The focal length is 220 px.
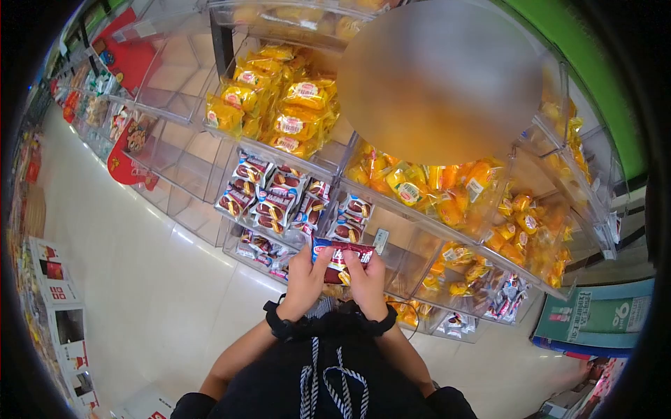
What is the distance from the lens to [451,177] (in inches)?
15.88

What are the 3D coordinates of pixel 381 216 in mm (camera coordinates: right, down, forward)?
(153, 8, 684)

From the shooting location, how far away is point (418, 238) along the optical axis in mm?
667

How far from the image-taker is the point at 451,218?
387 mm

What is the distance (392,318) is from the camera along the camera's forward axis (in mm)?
301

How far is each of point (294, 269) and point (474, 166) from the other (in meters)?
0.406

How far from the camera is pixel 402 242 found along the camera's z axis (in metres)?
0.678

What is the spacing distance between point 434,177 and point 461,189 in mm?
84

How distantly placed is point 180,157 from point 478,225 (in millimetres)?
1023

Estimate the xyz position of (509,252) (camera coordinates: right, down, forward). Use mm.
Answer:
(476, 104, 434)

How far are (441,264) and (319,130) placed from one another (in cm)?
56.7

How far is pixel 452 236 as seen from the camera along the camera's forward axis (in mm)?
357

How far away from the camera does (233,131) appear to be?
0.335 meters

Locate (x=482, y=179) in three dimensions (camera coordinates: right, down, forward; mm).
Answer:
(296, -70, 352)

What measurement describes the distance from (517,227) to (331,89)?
634 millimetres

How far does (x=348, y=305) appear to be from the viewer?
34.6 centimetres

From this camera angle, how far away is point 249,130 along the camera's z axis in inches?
14.54

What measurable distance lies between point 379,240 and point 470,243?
1.126 feet
